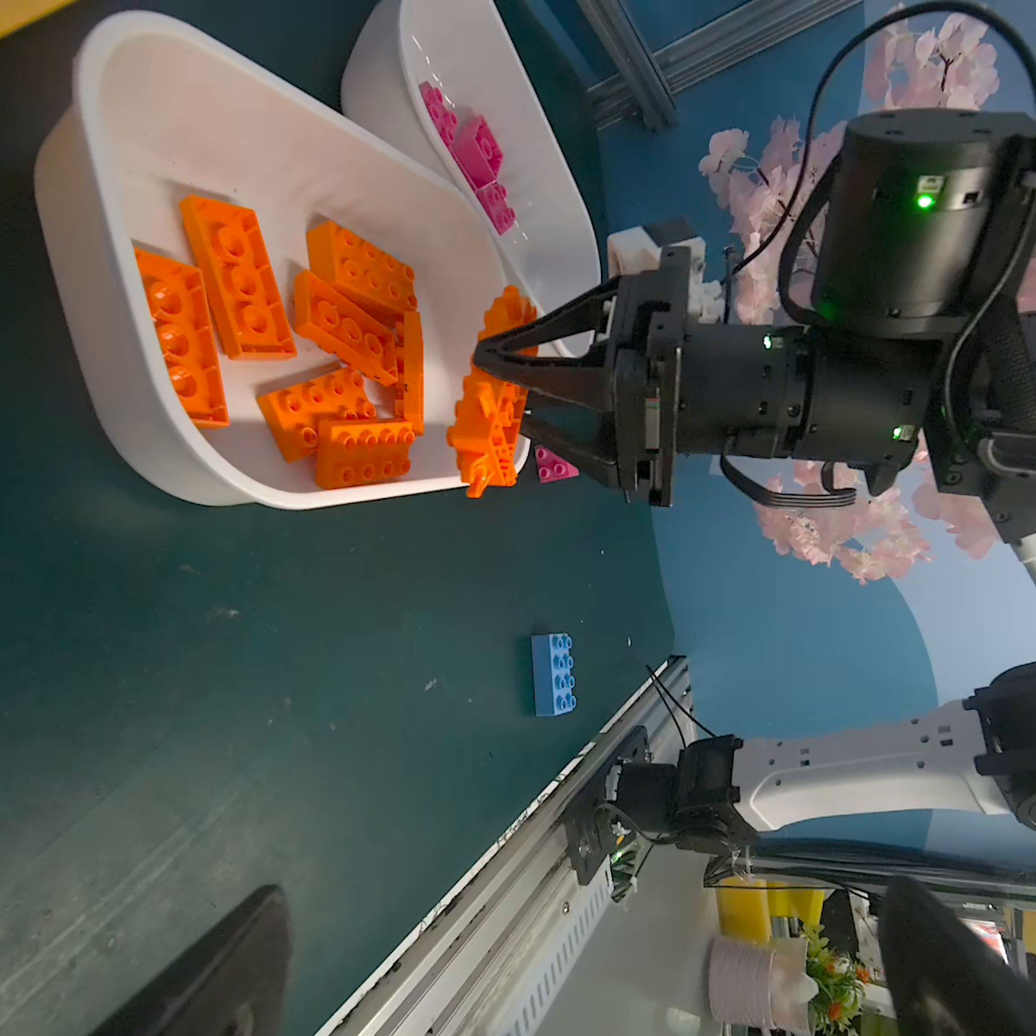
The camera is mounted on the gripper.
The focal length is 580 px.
In image terms, the vertical direction the blue brick @ [553, 645] must move to reach the orange brick @ [369, 274] is up.
With the white tub @ [179, 123] as reference, camera depth of the blue brick @ [553, 645]: farther.
If the blue brick @ [553, 645] were picked up and set down at the orange brick @ [369, 274], it would have traveled across the image to the left.
In this shot, the vertical image direction of the white tub @ [179, 123] with respect to the blue brick @ [553, 645] is up.
Along the camera's depth axis, the blue brick @ [553, 645] relative to the orange brick @ [369, 274] is farther.
